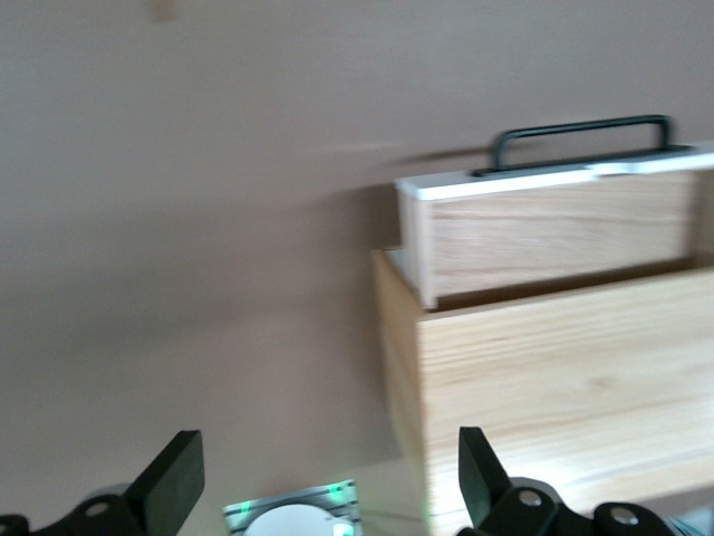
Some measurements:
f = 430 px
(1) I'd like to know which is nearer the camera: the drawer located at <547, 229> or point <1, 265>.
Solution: I'd say the drawer located at <547, 229>.
